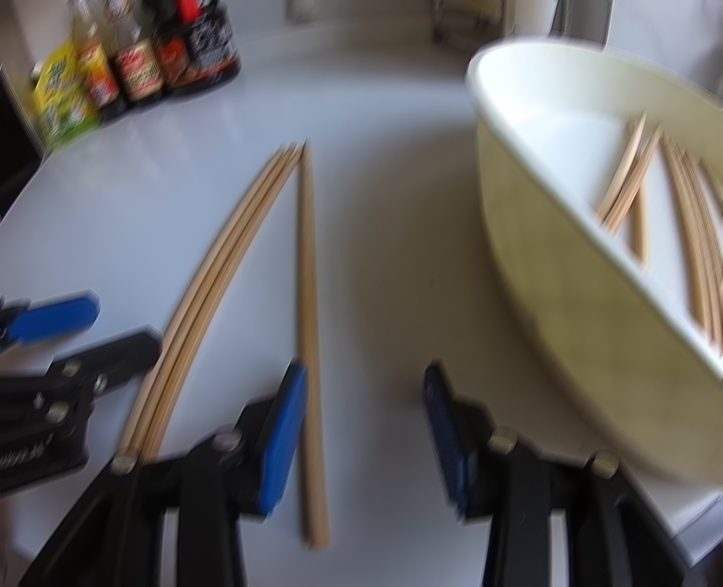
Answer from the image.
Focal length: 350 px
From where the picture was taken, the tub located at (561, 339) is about 9.4 centimeters away.
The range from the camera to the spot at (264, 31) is 39.1 centimeters.
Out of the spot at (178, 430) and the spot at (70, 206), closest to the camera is the spot at (178, 430).
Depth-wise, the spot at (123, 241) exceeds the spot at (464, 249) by 3.4 centimeters.
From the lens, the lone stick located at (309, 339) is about 14.5 centimeters away.
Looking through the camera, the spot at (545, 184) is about 7.0 centimeters away.
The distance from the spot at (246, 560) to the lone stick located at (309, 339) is 9.5 centimeters.
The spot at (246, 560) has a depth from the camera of 9.4 centimeters.
